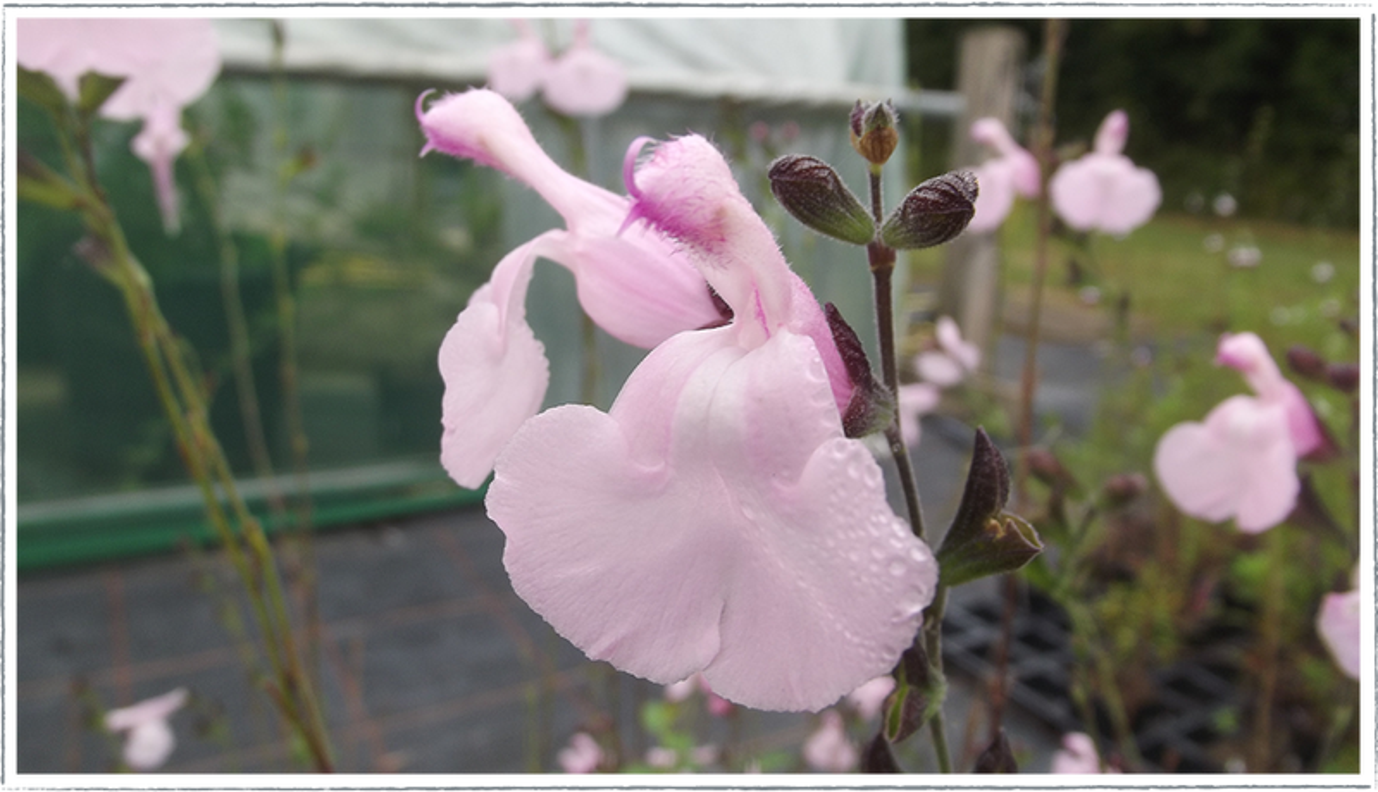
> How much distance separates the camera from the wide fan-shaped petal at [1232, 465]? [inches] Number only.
6.3
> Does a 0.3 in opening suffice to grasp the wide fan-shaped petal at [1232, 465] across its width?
No
